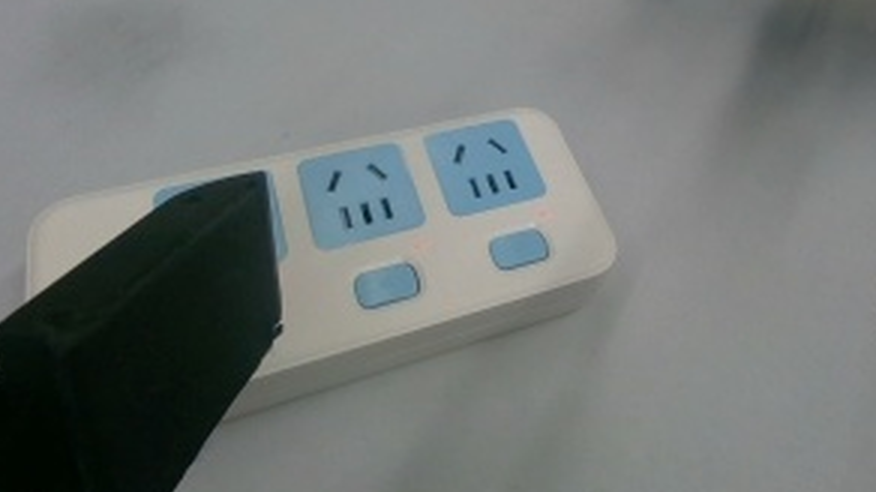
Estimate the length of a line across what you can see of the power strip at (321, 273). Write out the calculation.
True size ≈ 7.3 cm
Edge pixels: (296, 153), (344, 379)
Size in pixels = √((344 - 296)² + (379 - 153)²) = 231 px
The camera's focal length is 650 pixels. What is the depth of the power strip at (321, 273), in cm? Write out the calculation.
Distance from the camera = focal length × true size / size in pixels = 650 × 7.3 / 231 = 20.5 cm
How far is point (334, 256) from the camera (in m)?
0.193
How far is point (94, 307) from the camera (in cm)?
6.0
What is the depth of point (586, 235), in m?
0.210
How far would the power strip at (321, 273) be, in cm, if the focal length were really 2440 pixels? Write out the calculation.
Distance from the camera = focal length × true size / size in pixels = 2440 × 7.3 / 231 = 77.1 cm
